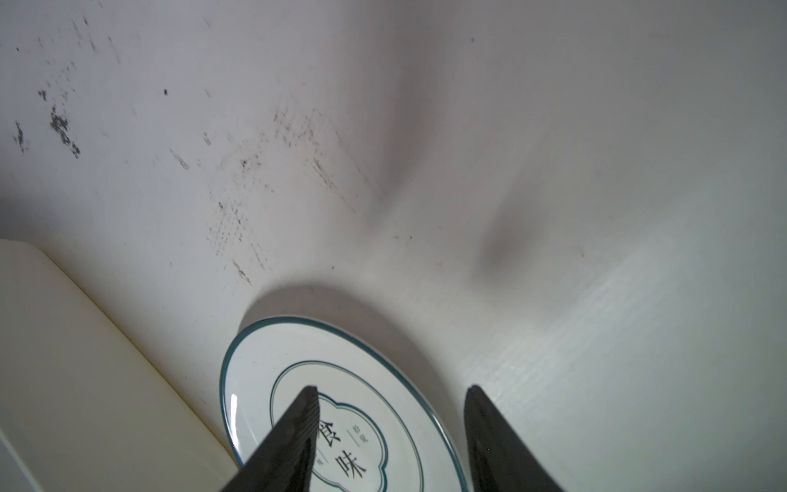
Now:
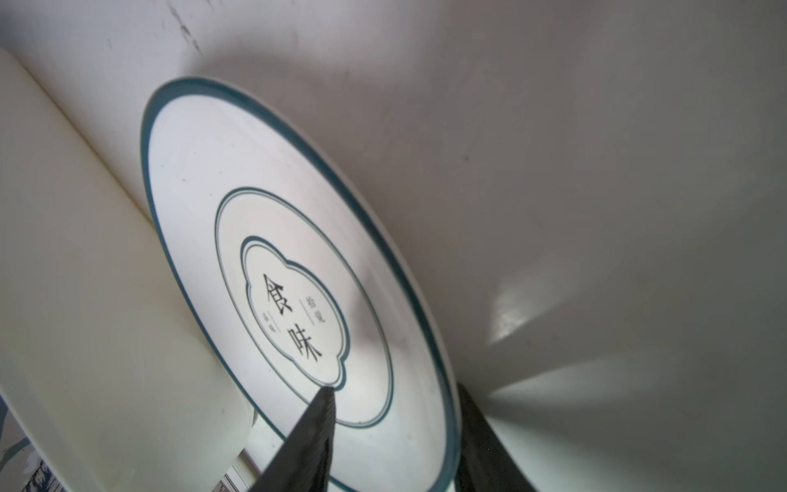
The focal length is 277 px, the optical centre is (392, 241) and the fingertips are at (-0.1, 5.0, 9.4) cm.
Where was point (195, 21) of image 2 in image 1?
[250, 271]
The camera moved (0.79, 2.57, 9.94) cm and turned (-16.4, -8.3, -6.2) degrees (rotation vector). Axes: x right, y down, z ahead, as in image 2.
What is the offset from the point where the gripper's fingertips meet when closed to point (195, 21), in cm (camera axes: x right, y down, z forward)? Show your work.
Same point in image 1: (250, 271)
Lens distortion: small, but non-square pixels can throw off triangulation
Estimated depth ≈ 9.2 cm
Right of the camera ≈ -6.6 cm
Down from the camera ≈ -6.9 cm
From the fingertips = (right, down, depth) - fingertips = (-6.6, -6.9, 9.2) - (-0.1, 5.0, 9.4) = (-6.5, -11.9, -0.2) cm
Between the fingers? no
